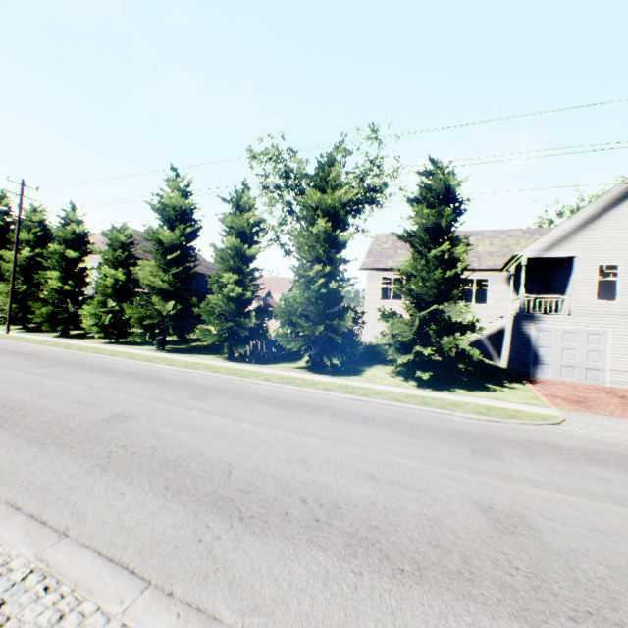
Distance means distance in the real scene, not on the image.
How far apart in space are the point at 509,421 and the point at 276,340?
13.0 meters

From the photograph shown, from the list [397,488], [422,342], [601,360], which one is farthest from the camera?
[601,360]

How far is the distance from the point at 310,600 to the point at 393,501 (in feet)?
7.20

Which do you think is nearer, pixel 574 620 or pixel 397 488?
pixel 574 620

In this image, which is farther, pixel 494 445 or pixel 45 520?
pixel 494 445

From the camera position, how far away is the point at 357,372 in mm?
16188

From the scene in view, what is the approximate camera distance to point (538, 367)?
56.6ft

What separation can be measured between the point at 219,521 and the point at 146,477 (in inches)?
66.7

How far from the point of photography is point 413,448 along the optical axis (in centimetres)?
695

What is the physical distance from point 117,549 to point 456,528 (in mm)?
4163

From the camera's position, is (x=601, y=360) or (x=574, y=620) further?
(x=601, y=360)

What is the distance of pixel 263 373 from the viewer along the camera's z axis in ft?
48.1

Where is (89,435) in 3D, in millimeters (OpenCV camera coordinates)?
(-4552, 2460, 6375)

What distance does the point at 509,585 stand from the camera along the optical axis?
3.35 metres

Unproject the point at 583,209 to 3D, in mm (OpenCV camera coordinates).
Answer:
(14114, -5476, 16453)

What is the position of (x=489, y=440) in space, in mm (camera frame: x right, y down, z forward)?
(4439, 3195, 7957)

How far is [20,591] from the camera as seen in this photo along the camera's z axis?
281cm

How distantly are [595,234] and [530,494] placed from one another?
688 inches

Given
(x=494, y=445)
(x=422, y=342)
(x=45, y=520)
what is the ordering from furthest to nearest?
(x=422, y=342) → (x=494, y=445) → (x=45, y=520)

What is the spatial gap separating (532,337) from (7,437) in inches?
839

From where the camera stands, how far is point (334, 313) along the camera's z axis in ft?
57.8

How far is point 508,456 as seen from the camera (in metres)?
6.92

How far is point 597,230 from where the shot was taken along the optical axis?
653 inches
